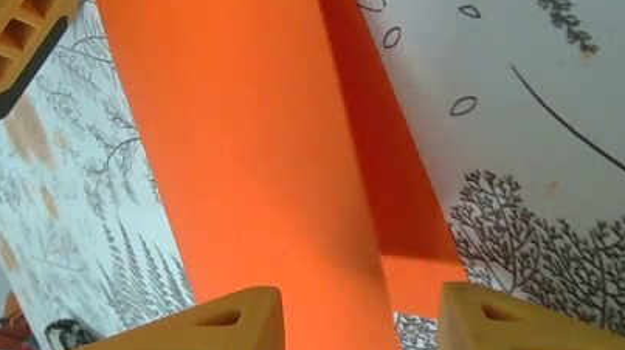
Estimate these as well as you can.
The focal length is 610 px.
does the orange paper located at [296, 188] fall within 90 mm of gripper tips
Yes.
